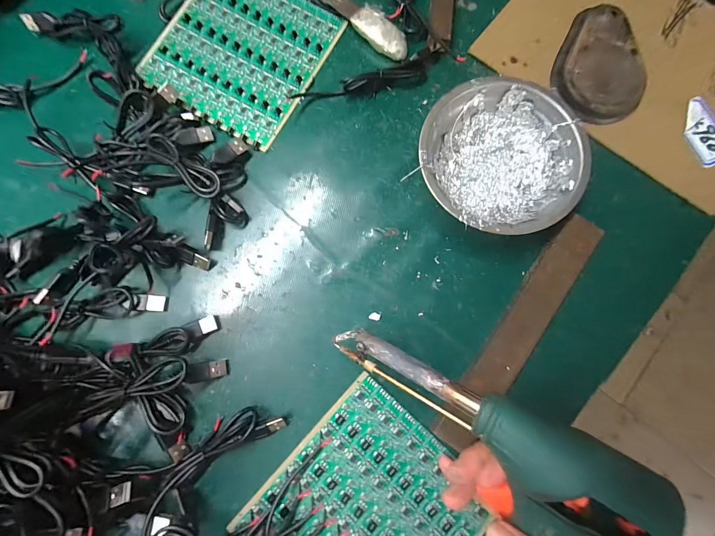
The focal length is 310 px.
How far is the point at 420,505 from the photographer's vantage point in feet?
0.775

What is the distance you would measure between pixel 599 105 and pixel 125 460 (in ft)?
1.571

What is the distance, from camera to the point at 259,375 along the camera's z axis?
25.4 cm

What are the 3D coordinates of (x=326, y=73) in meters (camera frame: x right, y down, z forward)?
(-0.029, -0.182, 0.293)

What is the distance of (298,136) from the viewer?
285mm

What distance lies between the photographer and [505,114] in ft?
0.873

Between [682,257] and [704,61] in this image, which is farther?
[704,61]

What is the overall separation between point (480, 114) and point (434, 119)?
5.3 cm

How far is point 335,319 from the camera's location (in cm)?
26.1

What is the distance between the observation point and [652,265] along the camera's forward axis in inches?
10.04

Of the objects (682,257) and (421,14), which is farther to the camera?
(421,14)

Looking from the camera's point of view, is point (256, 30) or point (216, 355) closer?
point (216, 355)

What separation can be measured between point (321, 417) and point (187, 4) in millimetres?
388

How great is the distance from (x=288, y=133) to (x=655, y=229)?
1.064 feet

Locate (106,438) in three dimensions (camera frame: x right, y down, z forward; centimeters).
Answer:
(-19.7, 13.4, 24.6)

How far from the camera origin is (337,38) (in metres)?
0.297

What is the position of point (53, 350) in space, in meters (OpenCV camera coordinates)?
(-0.245, 0.066, 0.252)

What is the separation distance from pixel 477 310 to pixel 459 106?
16.9cm

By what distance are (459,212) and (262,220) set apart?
0.165 m

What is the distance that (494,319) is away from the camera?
25.3 cm

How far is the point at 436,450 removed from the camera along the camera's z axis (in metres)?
0.244
